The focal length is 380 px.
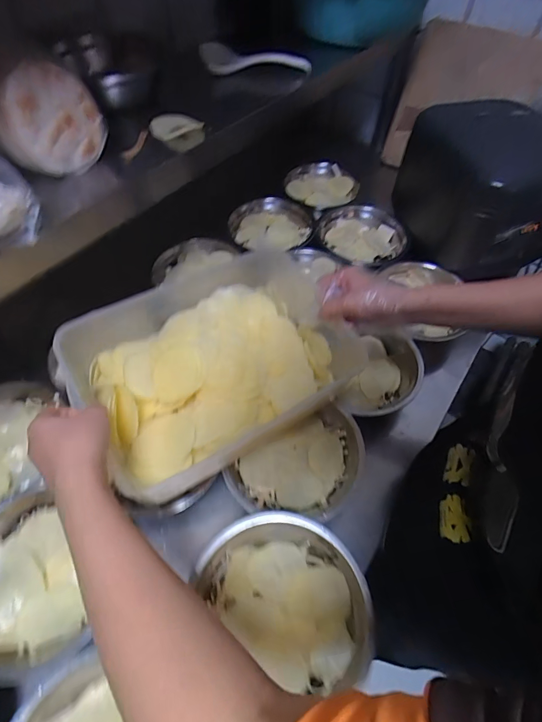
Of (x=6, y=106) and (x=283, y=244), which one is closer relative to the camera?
(x=6, y=106)

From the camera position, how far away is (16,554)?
1.467 ft

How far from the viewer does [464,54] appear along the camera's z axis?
0.839 m

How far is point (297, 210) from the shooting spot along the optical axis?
2.772 feet

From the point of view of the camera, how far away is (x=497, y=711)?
130 millimetres

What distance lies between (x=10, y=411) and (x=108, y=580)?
1.488 ft

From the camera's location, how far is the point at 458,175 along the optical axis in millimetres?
779

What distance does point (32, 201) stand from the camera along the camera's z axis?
39.0 cm

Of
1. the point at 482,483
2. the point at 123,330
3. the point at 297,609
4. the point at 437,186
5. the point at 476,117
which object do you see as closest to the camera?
the point at 482,483

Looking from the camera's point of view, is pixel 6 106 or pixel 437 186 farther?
pixel 437 186

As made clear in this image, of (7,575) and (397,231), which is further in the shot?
(397,231)

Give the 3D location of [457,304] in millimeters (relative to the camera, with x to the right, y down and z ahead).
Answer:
(212, -65, 429)

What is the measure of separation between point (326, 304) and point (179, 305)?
7.67 inches

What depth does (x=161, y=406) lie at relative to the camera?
44.9cm

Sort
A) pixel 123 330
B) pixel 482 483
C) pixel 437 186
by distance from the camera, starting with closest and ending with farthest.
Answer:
pixel 482 483
pixel 123 330
pixel 437 186

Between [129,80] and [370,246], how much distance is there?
1.687 ft

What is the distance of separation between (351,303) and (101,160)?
0.361 metres

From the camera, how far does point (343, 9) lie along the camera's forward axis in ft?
2.079

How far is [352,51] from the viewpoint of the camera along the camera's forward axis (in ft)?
2.342

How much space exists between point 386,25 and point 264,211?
0.399 meters

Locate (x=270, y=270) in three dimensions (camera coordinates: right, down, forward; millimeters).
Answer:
(0, -133, 555)

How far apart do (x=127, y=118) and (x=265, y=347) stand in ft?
1.396

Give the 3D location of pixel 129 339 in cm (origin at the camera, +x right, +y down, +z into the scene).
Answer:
(-18.3, -2.8, 48.8)
